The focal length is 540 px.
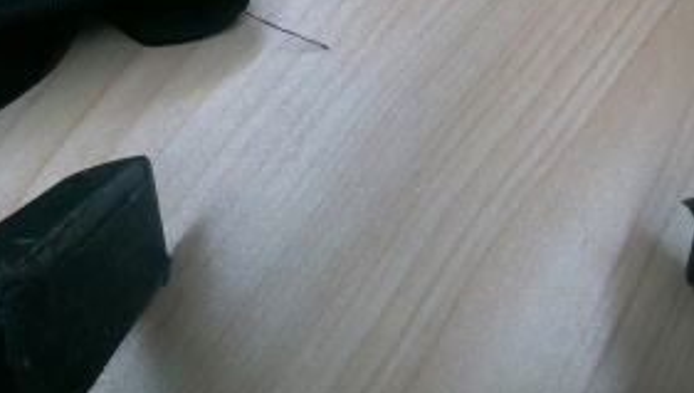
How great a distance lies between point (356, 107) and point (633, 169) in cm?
5.5

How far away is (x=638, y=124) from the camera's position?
10.1 centimetres

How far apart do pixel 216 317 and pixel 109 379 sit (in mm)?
19

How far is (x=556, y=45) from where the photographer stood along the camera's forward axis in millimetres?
110

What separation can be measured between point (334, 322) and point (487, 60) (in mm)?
61

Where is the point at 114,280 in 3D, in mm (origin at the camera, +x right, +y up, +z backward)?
(-30, -11, -72)

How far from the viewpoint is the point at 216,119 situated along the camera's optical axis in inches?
4.24

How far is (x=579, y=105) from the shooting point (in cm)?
10.4

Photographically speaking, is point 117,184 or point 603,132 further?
point 603,132

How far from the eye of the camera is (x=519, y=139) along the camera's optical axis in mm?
102

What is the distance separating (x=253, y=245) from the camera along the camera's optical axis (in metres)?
0.098

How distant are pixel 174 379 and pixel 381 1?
8.5 centimetres

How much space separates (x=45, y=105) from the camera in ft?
0.366

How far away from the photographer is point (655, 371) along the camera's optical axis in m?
0.085

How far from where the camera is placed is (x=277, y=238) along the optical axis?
9.8 cm

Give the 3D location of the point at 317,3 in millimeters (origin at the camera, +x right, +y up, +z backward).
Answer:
(-6, 42, -117)

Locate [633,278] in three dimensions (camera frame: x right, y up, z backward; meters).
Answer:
(0.051, -0.014, -0.091)

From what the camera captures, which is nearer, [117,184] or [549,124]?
[117,184]

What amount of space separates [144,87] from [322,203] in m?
0.045

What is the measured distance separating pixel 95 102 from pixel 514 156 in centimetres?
8.4
